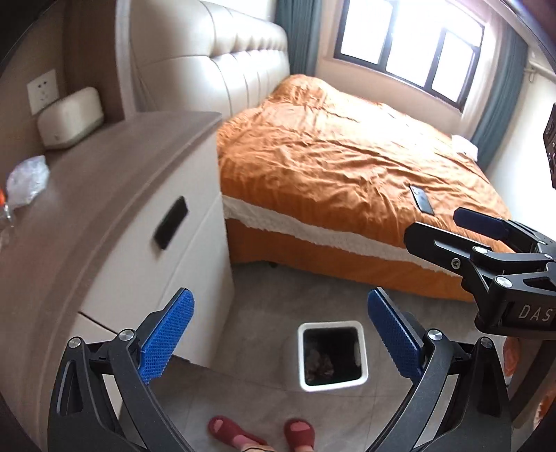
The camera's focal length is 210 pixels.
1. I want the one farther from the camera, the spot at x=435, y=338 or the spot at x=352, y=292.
the spot at x=352, y=292
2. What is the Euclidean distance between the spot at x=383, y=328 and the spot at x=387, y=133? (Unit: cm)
about 135.4cm
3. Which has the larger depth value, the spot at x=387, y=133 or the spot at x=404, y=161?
the spot at x=387, y=133
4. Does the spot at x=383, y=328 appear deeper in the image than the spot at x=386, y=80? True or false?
false
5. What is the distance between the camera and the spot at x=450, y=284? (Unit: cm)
about 72.8cm
